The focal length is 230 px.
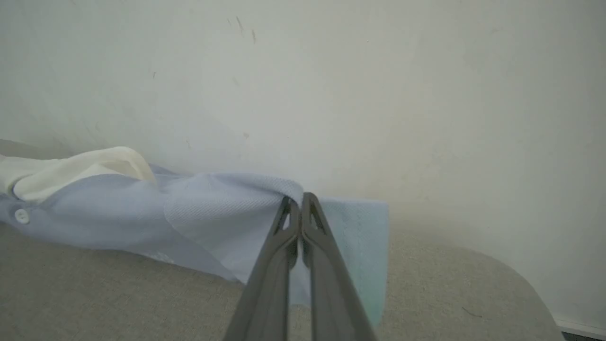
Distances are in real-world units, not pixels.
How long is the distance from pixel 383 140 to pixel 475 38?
0.158m

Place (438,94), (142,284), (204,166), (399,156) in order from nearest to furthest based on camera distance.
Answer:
(142,284) → (438,94) → (399,156) → (204,166)

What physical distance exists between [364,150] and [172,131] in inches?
13.53

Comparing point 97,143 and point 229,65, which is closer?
point 229,65

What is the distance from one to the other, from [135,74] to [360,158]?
38.9 cm

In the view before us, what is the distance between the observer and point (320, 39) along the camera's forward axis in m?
0.283

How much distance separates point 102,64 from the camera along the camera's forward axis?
370 millimetres

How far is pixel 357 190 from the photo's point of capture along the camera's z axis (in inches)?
16.34

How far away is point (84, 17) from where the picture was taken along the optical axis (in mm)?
326

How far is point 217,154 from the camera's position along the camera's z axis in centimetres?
43.6

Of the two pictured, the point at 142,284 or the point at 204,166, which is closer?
the point at 142,284

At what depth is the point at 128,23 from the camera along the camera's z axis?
0.319 m

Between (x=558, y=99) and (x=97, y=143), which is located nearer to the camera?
(x=558, y=99)

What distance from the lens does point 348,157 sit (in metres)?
0.378

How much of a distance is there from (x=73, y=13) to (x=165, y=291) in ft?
1.391

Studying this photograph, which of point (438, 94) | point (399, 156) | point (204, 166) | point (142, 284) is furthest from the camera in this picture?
point (204, 166)

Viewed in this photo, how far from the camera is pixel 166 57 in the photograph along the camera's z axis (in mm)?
340

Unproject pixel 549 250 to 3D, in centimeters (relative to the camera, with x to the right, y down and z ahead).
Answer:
(44.6, 14.6, 39.8)

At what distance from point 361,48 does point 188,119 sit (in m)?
0.300

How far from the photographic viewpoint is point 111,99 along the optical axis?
415 millimetres

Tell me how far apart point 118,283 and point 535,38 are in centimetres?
51.5

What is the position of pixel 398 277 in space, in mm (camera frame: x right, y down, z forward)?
(116, 129, 277)

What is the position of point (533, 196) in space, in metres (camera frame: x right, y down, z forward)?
(0.360, 0.042, 0.348)
